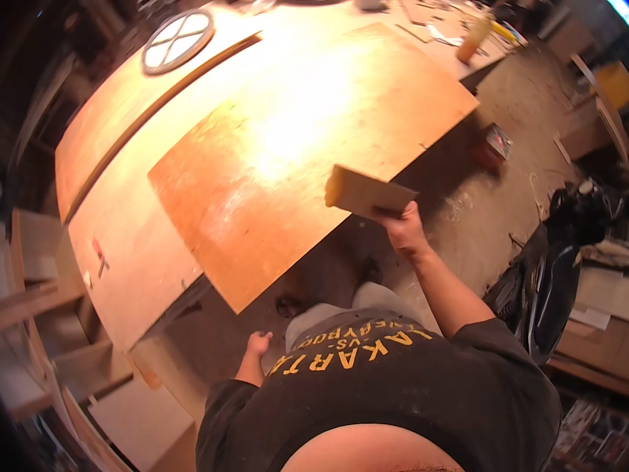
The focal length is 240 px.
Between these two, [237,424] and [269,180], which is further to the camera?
[269,180]

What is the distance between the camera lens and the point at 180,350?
4.729 feet

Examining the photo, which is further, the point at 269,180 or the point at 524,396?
the point at 269,180

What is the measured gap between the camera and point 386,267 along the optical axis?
4.537ft

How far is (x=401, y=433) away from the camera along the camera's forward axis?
0.141 m

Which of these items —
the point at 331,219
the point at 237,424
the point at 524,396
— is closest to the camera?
the point at 524,396

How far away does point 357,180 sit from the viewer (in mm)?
352

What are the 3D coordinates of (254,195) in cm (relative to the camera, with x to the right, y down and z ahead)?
(-17.9, -11.9, 69.7)

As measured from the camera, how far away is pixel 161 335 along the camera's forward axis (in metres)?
1.386

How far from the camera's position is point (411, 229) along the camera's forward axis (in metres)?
0.371

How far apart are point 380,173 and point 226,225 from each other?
485mm

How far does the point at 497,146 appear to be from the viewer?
1.259 metres

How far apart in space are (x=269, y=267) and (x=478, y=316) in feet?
1.765

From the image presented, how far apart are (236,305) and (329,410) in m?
0.542

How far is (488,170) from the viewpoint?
4.768 feet

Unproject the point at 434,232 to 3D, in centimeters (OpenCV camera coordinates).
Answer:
(84.9, -2.8, 156.8)

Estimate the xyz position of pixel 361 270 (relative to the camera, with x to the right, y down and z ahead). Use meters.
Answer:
(0.274, 0.203, 1.399)

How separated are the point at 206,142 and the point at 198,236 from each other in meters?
0.319

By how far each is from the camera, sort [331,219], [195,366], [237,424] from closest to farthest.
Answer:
[237,424] → [331,219] → [195,366]

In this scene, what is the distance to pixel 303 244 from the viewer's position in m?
0.679

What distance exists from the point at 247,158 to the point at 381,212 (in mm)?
499

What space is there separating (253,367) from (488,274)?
1705 mm
